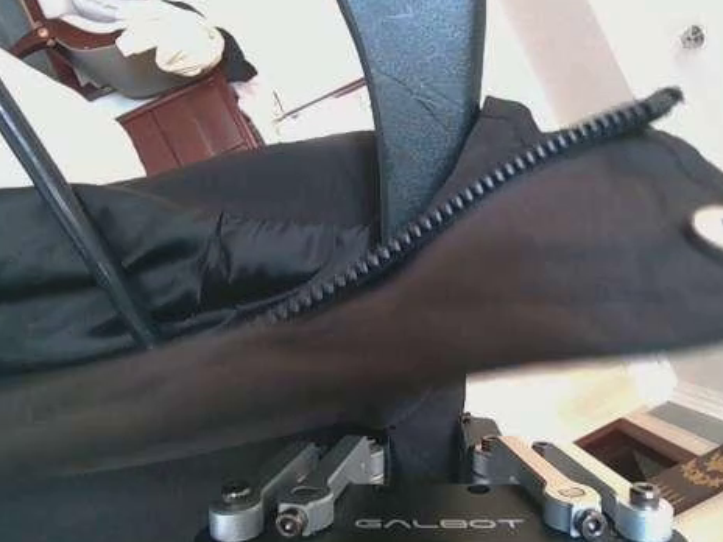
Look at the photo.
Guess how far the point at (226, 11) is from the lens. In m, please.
About 3.62 m.
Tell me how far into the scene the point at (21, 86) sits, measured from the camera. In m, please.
About 1.20 m.
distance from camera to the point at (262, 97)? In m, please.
About 3.22 m.
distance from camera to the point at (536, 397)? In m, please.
About 3.61 m.
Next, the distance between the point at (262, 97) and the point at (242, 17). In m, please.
About 0.72 m.
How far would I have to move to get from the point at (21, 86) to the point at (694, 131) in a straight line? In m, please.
About 2.47 m.
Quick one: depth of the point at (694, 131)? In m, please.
About 2.53 m.
